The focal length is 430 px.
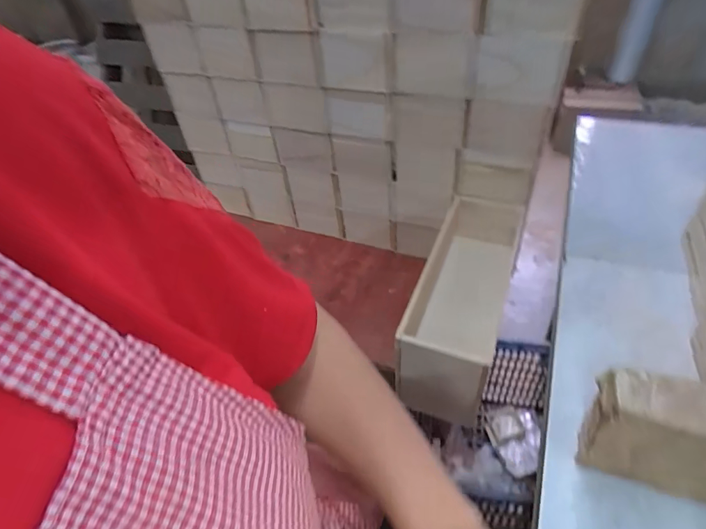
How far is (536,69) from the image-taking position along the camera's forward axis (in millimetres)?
636

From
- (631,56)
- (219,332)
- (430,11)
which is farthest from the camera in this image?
(631,56)

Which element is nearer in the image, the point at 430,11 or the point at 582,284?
the point at 582,284

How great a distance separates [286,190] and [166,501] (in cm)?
87.3

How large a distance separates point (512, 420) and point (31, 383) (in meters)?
1.18

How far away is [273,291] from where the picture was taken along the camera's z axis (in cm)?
28.7

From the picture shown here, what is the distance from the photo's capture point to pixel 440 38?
0.66m

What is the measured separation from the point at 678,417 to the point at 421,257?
25.46 inches

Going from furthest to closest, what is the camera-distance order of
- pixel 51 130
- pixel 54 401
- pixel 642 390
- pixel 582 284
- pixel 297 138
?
pixel 297 138
pixel 582 284
pixel 642 390
pixel 51 130
pixel 54 401

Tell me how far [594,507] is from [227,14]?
2.798 feet

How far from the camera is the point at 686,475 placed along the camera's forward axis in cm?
33.9

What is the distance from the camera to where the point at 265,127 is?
0.87 meters

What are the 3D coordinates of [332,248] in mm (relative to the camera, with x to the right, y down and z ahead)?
(-49, -37, 1011)

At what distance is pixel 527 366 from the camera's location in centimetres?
103.1

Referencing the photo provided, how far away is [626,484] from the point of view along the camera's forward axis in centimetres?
37.1

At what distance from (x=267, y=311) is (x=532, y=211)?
1589mm

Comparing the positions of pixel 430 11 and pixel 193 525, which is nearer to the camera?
pixel 193 525

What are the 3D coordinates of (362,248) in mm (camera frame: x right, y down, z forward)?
(21, -38, 990)

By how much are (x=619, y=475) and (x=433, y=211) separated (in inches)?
21.91

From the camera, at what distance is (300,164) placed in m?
0.90

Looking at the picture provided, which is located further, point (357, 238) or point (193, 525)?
point (357, 238)

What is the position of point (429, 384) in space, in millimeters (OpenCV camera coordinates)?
(111, 175, 625)

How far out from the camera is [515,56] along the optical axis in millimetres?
642
